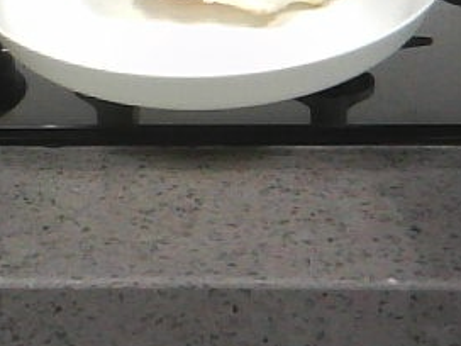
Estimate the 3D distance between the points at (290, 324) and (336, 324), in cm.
1.3
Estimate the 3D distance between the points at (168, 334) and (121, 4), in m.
0.142
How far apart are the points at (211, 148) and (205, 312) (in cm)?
8.8
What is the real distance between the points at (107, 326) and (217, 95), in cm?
7.7
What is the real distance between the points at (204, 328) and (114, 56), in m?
0.107
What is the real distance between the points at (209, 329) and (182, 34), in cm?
11.4
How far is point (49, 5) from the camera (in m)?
0.324
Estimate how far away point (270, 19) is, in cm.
30.9
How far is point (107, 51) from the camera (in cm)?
29.8
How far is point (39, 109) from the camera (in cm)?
86.8
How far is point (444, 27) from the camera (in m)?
0.818
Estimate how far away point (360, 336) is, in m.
0.237
